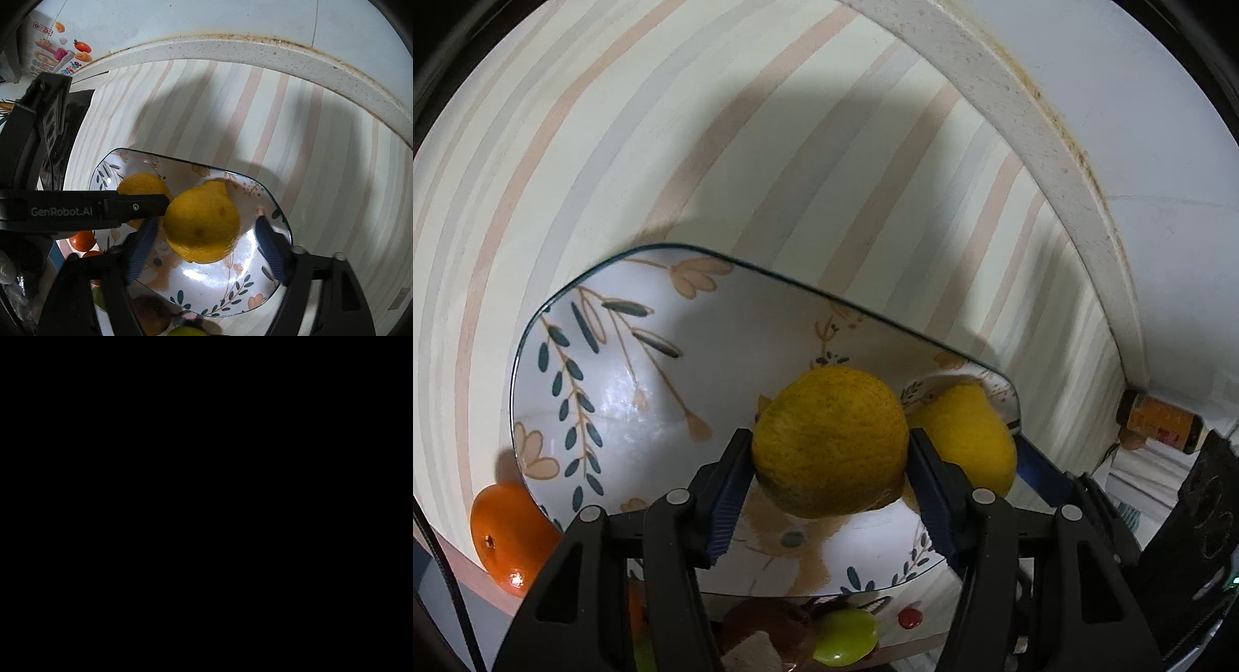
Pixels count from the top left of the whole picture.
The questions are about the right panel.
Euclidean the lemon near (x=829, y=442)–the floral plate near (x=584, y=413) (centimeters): 10.1
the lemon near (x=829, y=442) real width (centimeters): 5.4
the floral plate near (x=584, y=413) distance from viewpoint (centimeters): 10.0
